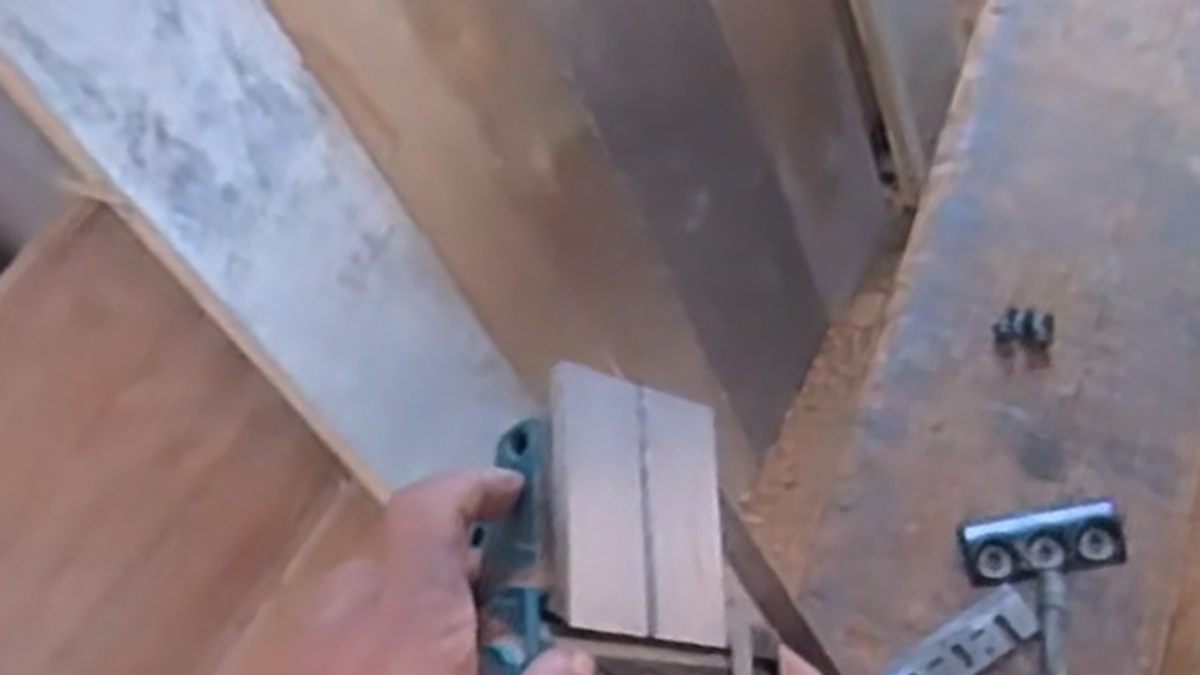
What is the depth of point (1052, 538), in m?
0.670
